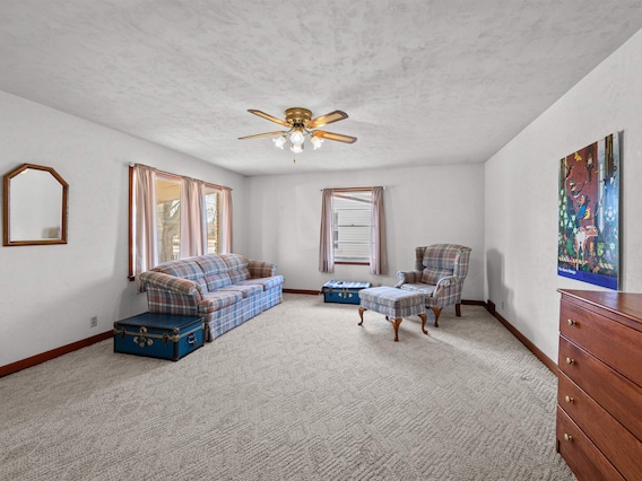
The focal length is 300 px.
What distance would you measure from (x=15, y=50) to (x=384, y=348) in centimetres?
411

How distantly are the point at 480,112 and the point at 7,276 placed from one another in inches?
195

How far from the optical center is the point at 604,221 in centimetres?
216

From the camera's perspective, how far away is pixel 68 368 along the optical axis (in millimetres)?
2982

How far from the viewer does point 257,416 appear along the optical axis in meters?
2.23

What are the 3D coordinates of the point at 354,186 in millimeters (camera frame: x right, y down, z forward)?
(690, -1112, 6317)

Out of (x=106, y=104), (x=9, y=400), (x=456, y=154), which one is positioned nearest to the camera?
(x=9, y=400)

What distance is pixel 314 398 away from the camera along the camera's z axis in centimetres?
247

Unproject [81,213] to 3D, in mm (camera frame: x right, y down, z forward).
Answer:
(-2756, -306, 3513)

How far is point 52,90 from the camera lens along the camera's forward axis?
2.78 m

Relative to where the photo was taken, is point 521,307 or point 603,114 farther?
point 521,307

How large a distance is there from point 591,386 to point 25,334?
449 centimetres

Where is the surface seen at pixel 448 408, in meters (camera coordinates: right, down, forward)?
(0.97, 1.28, 2.32)

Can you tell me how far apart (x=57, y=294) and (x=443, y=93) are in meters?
4.41

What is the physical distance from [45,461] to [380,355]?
107 inches

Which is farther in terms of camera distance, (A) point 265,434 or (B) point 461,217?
(B) point 461,217

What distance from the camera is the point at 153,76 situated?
2.50m

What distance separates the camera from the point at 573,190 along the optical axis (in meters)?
2.54

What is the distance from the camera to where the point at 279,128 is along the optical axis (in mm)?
3758

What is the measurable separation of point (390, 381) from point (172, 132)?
12.6 ft

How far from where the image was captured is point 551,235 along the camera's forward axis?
9.75ft

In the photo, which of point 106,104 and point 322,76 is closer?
point 322,76

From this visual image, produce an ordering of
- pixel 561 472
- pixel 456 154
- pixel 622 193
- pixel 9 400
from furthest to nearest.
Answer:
pixel 456 154, pixel 9 400, pixel 622 193, pixel 561 472
